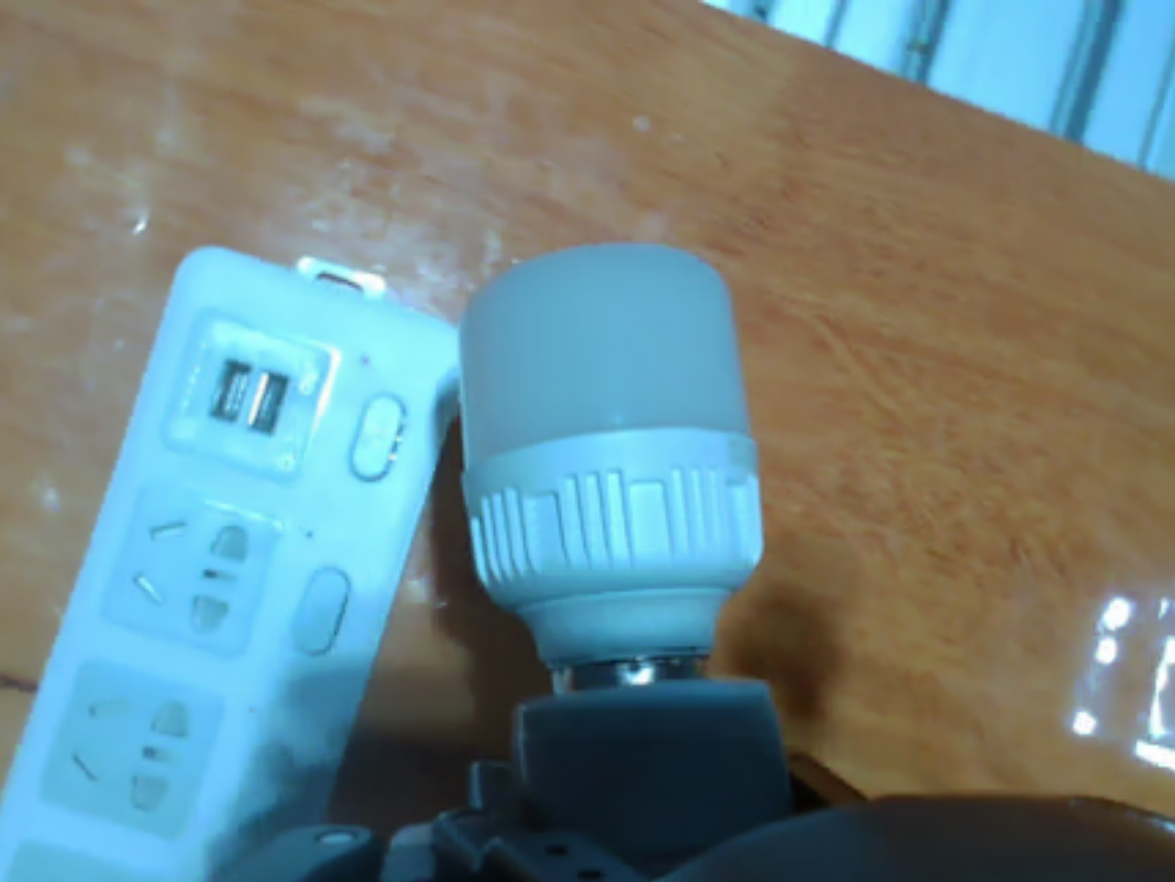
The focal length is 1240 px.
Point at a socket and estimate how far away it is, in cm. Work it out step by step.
Pixel: (130, 754)
Edge pixels: (110, 820), (154, 677)
Apparent size = sqrt((154 - 110)**2 + (820 - 677)**2) = 150 px
Physical size ~ 3.3 cm
Depth = focal length * physical size / apparent size = 1240 * 3.3 / 150 = 27.3 cm
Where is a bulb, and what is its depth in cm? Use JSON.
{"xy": [612, 483], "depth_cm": 16.6}
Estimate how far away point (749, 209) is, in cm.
32.1
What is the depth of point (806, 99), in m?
0.322
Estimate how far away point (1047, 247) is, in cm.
32.6
